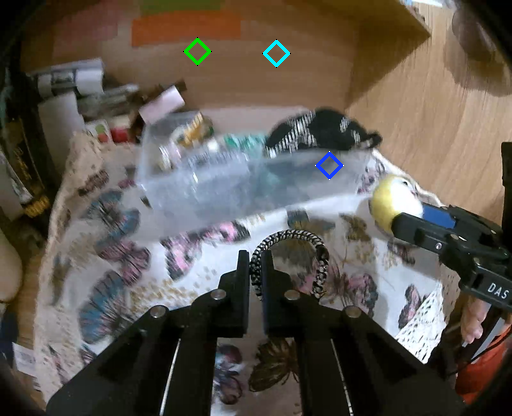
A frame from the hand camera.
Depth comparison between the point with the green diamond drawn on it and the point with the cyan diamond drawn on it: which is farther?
point with the cyan diamond drawn on it

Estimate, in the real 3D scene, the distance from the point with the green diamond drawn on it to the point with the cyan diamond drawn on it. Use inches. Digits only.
6.5

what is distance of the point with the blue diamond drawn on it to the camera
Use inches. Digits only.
7.7

